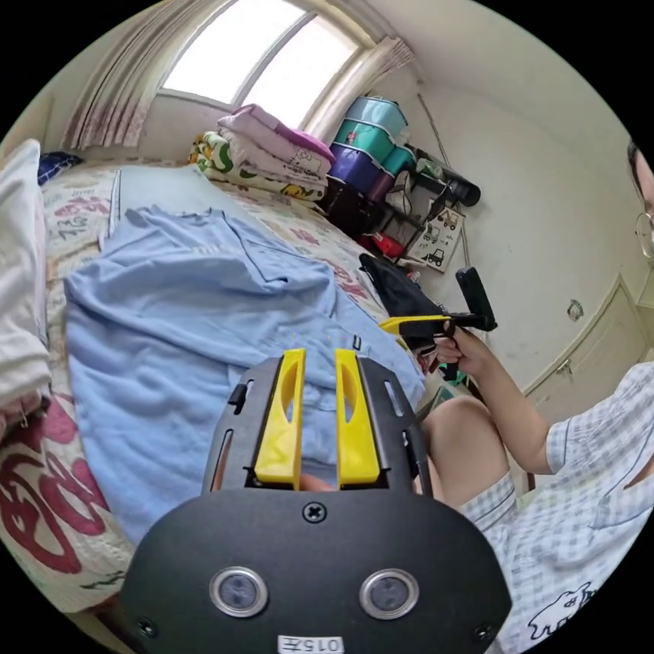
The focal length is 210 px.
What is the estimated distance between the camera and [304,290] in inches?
18.12

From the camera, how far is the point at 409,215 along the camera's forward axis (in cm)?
196.3

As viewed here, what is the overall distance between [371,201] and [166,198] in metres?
1.98

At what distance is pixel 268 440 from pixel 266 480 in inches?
0.58

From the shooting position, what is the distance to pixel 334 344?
1.229 ft

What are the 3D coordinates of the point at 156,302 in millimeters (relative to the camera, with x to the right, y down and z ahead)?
(-235, -39, 236)

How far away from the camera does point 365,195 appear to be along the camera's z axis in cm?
193.6

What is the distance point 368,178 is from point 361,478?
2.32 meters

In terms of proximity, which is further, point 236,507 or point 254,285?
point 254,285

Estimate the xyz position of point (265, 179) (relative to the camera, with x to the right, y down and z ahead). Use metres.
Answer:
(-0.386, -0.965, 1.161)

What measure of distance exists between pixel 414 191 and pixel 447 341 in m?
2.36

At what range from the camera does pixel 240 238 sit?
0.50 meters

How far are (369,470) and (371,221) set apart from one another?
251.1 centimetres

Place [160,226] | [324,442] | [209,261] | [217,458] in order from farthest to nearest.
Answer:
[160,226], [209,261], [324,442], [217,458]

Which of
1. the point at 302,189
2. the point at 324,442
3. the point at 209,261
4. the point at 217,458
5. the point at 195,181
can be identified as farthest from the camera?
the point at 302,189

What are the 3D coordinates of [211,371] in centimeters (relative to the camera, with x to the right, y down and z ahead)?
(-13.2, 4.9, 21.7)

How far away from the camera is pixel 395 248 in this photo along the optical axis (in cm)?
198.7

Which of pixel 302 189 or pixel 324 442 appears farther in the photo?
pixel 302 189

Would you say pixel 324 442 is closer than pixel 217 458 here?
No

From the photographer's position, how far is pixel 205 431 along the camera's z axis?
166mm

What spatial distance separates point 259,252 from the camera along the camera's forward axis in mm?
493

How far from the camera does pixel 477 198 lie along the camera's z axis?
5.356 ft

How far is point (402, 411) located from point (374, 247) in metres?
2.24
